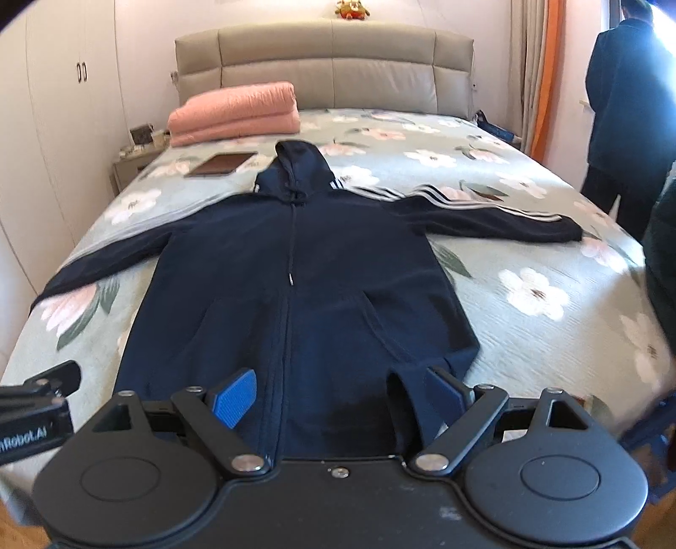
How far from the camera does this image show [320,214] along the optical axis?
66.0 cm

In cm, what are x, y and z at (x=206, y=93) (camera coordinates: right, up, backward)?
(-72.0, 105.9, -130.9)

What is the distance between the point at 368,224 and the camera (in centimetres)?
62.5

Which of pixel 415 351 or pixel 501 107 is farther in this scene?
pixel 501 107

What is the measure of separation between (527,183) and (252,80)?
1535 mm

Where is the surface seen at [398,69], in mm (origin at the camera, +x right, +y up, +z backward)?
(334, 1349, -1532)

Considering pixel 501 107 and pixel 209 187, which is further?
pixel 501 107

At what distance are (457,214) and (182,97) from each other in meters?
1.76

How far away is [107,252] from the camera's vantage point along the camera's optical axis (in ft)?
1.83

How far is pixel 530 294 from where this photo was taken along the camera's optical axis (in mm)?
484

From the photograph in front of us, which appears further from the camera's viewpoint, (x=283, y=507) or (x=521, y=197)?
(x=521, y=197)

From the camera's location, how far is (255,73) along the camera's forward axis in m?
1.44

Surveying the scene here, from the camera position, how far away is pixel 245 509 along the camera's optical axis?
0.04 metres

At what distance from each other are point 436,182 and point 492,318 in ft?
1.79

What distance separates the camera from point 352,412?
33.1 centimetres

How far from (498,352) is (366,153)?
2.790ft

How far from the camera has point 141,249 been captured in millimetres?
534

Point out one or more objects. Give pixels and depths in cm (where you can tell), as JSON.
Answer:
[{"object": "person", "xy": [621, 105]}, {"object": "hoodie", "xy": [304, 274], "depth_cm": 51.2}, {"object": "floral bedspread", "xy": [528, 295], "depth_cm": 48.0}]
